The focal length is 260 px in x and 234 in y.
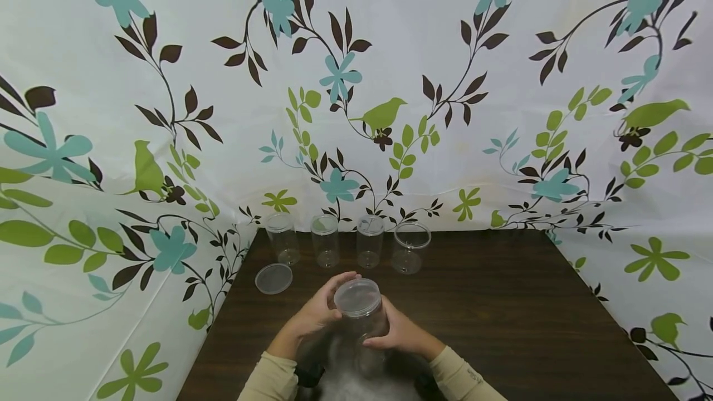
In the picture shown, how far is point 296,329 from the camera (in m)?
0.43

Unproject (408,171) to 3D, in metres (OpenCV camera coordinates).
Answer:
(0.117, -0.078, 0.618)

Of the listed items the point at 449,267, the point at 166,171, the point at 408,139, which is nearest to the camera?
the point at 166,171

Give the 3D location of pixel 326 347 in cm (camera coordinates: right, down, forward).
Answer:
(-7.8, 37.4, 58.6)

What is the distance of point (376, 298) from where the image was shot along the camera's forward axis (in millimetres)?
464

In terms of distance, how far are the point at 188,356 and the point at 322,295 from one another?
33.6 cm

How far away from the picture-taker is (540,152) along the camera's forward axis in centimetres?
59.6

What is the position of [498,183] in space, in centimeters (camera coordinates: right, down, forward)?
(37.6, -5.2, 69.2)

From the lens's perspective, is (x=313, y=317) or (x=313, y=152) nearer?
(x=313, y=317)

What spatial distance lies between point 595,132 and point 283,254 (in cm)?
85.1

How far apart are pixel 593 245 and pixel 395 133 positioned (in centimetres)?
66.2

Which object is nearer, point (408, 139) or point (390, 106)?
point (390, 106)

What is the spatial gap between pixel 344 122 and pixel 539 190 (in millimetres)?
550

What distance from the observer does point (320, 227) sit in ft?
2.65

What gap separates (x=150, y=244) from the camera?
1.439 feet

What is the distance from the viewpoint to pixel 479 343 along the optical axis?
58.7 cm

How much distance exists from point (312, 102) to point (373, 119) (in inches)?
5.02

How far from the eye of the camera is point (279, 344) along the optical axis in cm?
42.3

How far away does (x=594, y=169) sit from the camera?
0.61m

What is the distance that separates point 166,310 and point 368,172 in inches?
20.31

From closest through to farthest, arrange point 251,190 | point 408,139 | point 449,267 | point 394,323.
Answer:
point 394,323 → point 408,139 → point 251,190 → point 449,267

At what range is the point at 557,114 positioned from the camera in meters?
0.53
